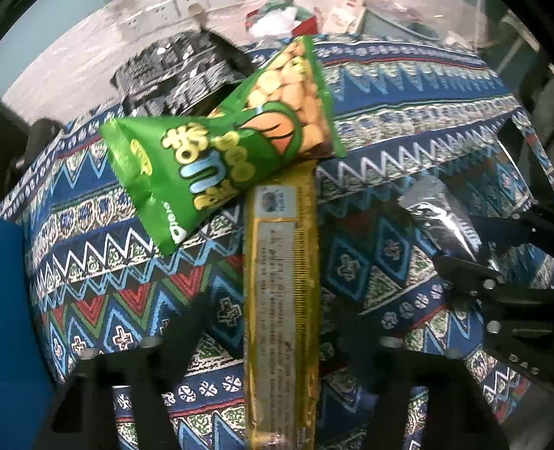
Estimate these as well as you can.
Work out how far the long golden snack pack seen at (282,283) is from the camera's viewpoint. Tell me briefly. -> The long golden snack pack seen at (282,283) sits about 3.7 inches away.
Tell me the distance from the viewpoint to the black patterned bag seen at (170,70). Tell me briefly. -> Roughly 4.3 inches from the viewpoint.
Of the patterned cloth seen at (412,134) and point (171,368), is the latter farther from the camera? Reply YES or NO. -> NO
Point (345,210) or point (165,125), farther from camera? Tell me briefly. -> point (345,210)
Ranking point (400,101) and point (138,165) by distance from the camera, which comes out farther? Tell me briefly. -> Point (400,101) sits farther back.
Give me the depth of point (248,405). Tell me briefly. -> Looks like 3.1 inches.
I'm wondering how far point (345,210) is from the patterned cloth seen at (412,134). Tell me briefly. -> I get 3.8 inches.
